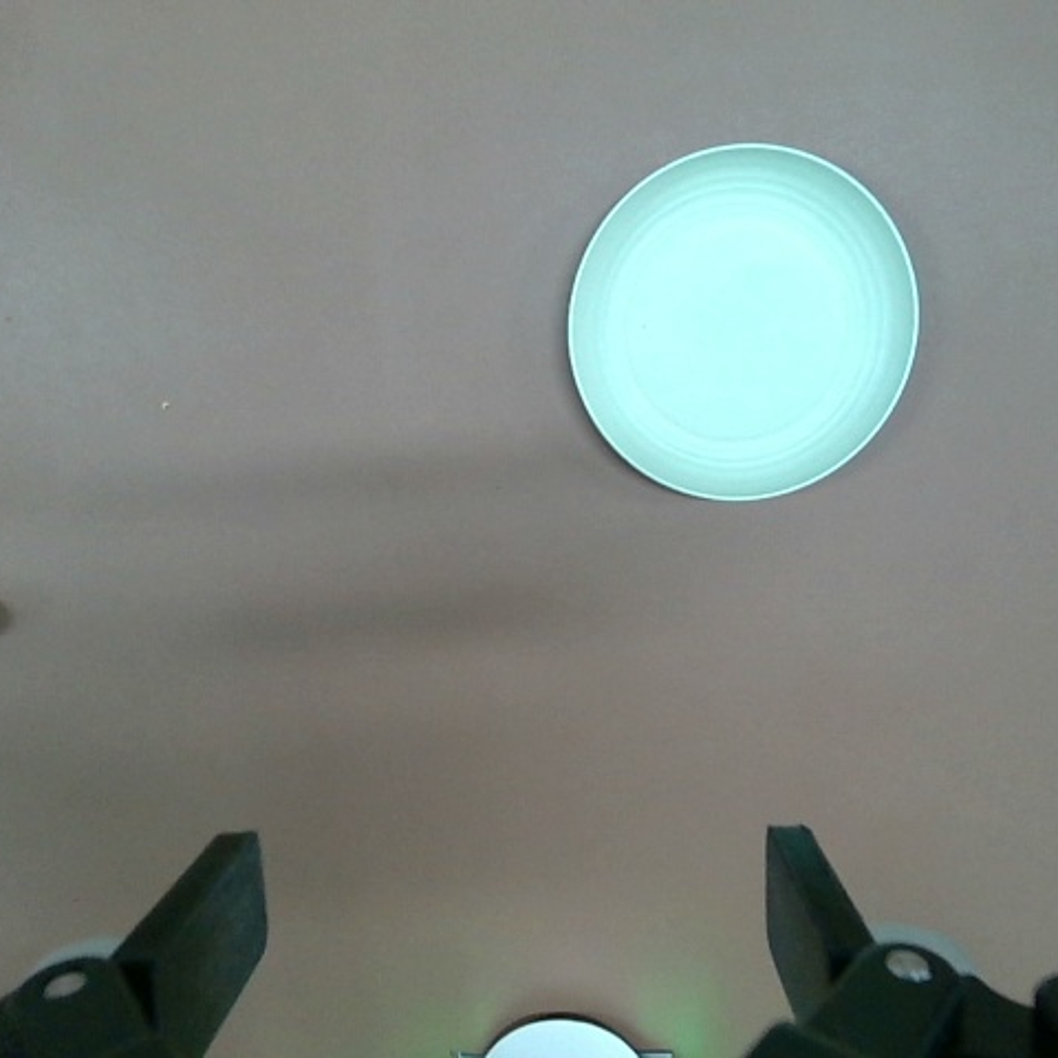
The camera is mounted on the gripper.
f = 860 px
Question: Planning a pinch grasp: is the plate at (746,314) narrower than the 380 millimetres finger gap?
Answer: yes

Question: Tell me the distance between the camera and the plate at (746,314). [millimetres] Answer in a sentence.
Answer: The camera is 564 millimetres from the plate at (746,314).

